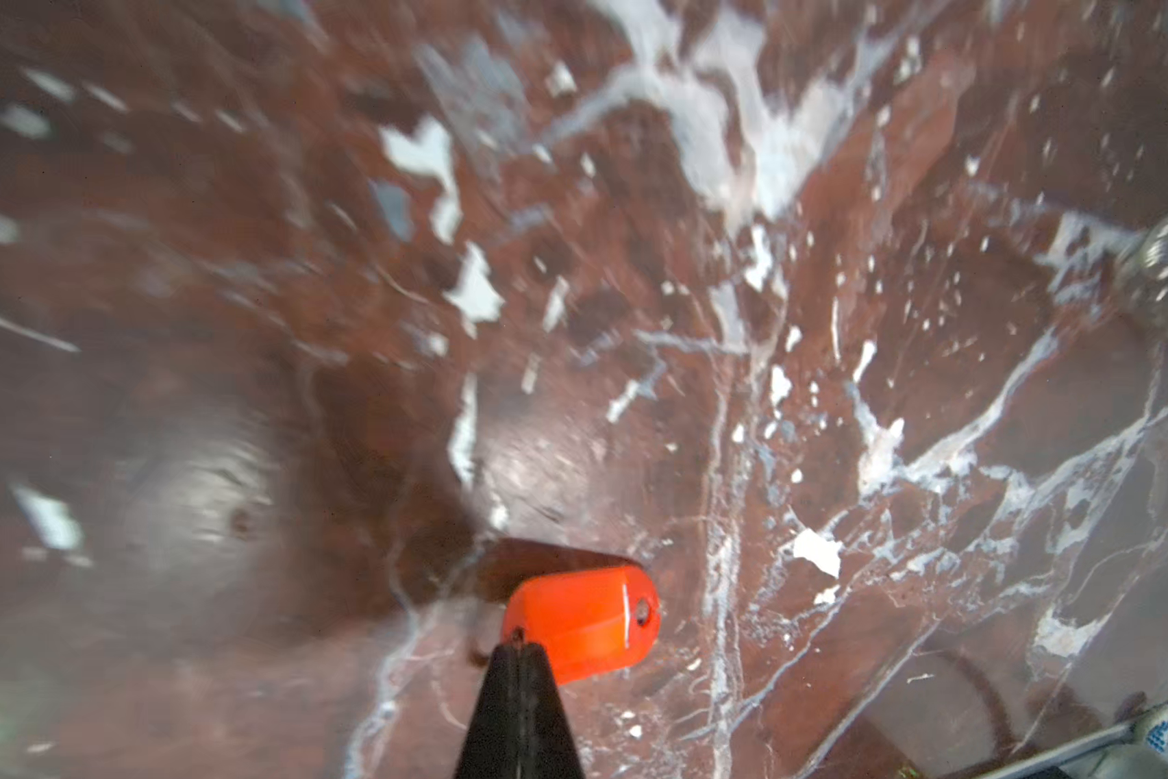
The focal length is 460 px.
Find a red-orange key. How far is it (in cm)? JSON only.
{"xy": [581, 625], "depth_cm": 11.1}
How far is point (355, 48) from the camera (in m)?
0.07
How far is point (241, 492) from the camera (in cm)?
8.8
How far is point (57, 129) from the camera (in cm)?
6.5
